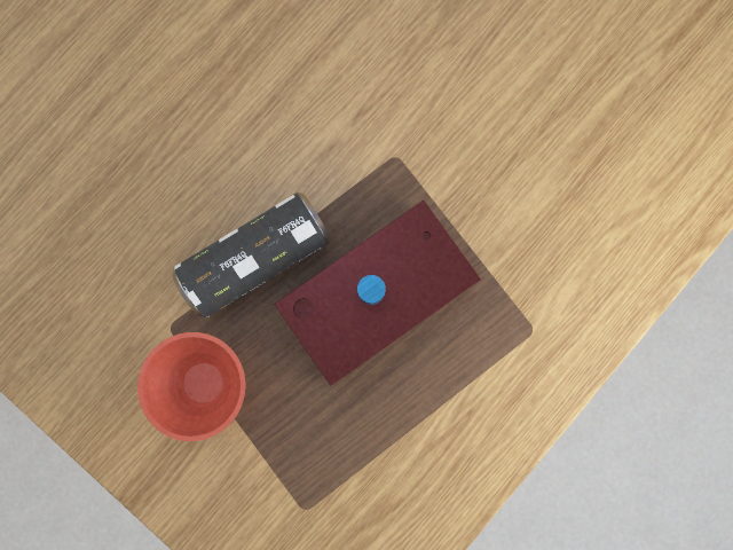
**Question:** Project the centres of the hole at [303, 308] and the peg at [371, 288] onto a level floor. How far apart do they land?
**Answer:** Roughly 6 centimeters

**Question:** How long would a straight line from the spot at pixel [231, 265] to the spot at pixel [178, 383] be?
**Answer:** Roughly 12 centimeters

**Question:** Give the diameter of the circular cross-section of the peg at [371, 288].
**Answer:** Roughly 2 centimeters

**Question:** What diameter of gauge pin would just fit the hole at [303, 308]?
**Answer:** Roughly 2 centimeters

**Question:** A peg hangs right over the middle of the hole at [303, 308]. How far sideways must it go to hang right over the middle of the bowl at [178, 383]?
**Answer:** Roughly 11 centimeters

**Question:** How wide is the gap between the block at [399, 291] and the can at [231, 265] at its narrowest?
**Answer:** Roughly 2 centimeters

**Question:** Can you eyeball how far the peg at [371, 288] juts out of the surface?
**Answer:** Roughly 3 centimeters

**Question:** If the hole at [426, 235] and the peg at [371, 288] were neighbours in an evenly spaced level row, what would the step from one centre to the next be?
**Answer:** Roughly 7 centimeters

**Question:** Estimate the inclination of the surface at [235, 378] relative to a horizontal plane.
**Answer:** Roughly 60 deg

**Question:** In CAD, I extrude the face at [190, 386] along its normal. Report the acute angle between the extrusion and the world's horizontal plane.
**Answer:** Roughly 89 deg

